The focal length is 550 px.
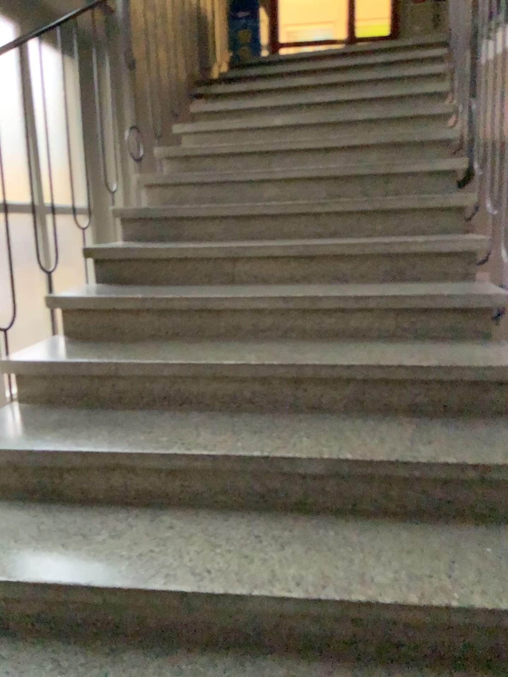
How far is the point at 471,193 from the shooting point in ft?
7.56

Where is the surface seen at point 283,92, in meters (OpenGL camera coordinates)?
(0.21, 1.65, -3.81)

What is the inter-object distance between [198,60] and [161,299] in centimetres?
269

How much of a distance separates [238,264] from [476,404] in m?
1.10

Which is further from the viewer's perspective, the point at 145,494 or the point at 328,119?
the point at 328,119

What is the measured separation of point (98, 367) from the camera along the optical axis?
1763 millimetres

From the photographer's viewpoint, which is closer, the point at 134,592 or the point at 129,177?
the point at 134,592

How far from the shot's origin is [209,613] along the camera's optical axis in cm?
118

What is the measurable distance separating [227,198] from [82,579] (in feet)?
6.27

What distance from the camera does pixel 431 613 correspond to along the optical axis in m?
1.09

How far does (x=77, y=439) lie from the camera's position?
4.95 ft

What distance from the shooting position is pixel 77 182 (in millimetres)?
3303

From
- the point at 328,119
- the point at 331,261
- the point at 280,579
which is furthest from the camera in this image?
the point at 328,119

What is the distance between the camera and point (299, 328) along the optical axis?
193 cm

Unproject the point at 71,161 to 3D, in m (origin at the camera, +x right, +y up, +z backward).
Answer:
(-1.09, 1.02, -3.31)

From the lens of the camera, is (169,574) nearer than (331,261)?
Yes

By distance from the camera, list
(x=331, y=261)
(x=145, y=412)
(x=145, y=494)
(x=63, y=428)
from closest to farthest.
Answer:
(x=145, y=494) < (x=63, y=428) < (x=145, y=412) < (x=331, y=261)

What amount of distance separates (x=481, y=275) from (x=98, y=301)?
1.44 m

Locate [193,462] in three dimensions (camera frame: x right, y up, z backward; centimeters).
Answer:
(-16, -34, -143)

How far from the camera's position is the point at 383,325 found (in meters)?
1.89

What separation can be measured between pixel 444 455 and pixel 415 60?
10.6 feet

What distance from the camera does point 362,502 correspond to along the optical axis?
1394 millimetres

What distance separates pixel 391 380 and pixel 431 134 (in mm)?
1908
